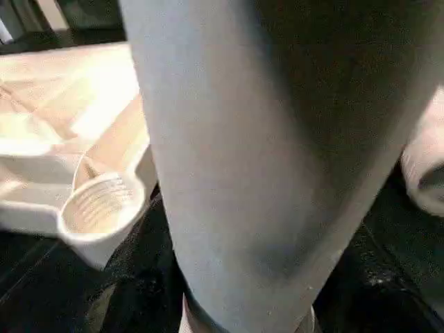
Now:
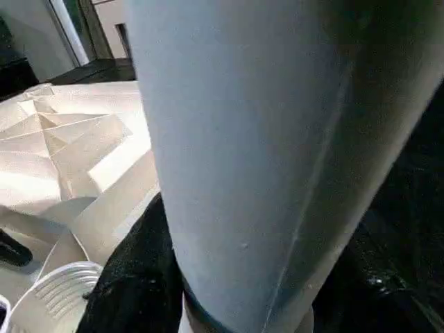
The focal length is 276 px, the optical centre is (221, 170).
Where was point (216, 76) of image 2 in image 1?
out of view
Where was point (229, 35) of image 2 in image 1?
out of view
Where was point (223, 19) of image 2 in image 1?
out of view
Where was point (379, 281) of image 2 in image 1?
on the gripper
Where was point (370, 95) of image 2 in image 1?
on the gripper
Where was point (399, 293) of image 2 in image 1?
on the gripper
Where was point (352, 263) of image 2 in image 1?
on the gripper
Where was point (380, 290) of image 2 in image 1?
on the gripper
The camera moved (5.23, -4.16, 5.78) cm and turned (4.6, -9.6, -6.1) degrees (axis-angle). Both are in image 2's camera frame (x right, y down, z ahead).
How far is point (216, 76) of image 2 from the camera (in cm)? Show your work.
In image 1: out of view, so can't triangulate
Depth ≈ 3.8 cm
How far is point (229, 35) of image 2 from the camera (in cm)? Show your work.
In image 1: out of view, so can't triangulate
Depth ≈ 3.5 cm
